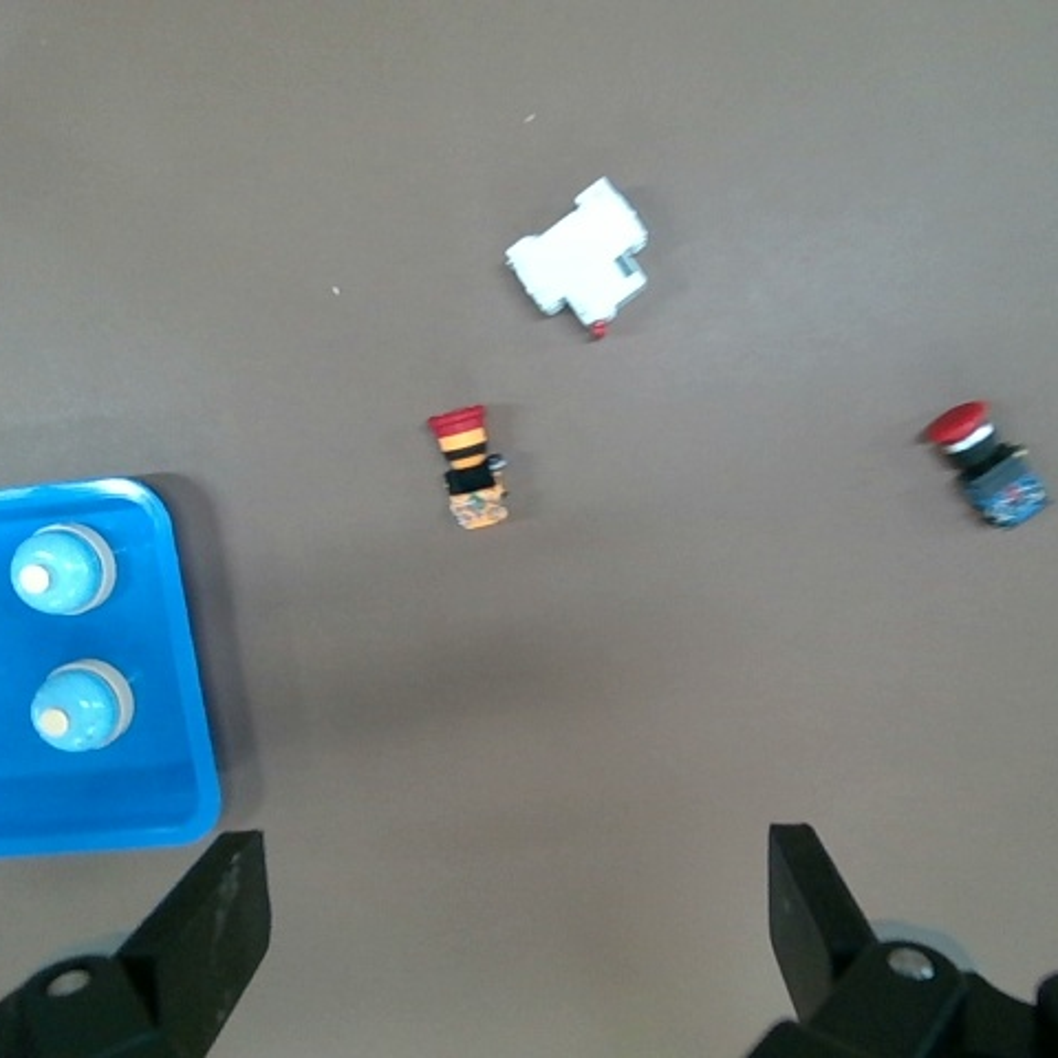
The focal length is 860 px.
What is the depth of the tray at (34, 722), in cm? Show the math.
Physical span: about 26.2 cm
Endpoints: (19, 489), (43, 852)
Span in pixels = sqrt((43 - 19)^2 + (852 - 489)^2) = 364 px
Depth = focal length * physical span / span in pixels = 860 * 26.2 / 364 = 61.9 cm
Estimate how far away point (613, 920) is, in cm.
61.9
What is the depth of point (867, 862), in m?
0.597
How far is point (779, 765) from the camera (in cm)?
59.1
